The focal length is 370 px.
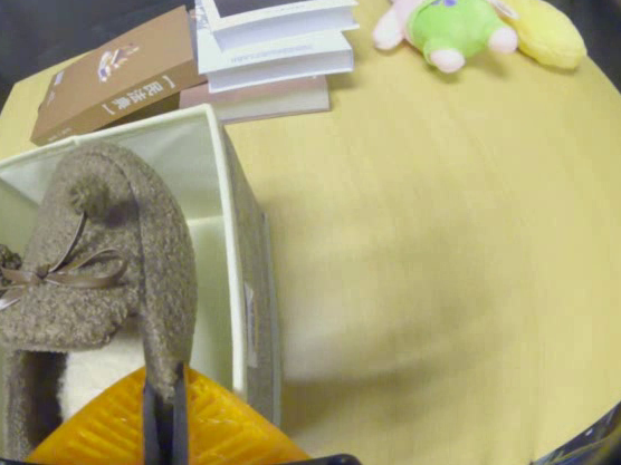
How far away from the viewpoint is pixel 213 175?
26.0cm

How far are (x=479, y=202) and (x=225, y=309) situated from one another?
283 millimetres

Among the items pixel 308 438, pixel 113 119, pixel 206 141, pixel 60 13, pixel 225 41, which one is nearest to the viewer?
pixel 206 141

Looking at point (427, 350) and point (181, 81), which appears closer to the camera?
point (427, 350)

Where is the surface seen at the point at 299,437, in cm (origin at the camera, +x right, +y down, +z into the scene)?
(0.8, 19.9, 27.2)

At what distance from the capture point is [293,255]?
344 millimetres

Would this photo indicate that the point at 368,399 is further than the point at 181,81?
No

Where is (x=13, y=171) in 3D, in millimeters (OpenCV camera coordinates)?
(-220, -57, 208)

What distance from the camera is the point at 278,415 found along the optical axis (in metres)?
0.280

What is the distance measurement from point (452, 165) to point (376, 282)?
169 millimetres

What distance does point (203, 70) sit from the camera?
1.143 feet

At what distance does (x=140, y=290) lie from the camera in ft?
0.409

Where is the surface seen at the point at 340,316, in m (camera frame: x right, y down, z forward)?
(0.030, 0.083, 0.318)

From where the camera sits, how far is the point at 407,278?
1.081ft

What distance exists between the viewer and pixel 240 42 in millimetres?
351

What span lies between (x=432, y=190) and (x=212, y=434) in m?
0.335

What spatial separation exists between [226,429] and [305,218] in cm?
27.8

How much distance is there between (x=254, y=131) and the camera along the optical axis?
40.2cm

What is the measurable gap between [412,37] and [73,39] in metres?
0.717

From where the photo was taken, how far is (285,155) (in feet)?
1.273

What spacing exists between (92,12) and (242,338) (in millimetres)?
835

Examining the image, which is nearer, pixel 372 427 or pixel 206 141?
pixel 206 141

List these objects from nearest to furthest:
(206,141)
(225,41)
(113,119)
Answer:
(206,141)
(225,41)
(113,119)
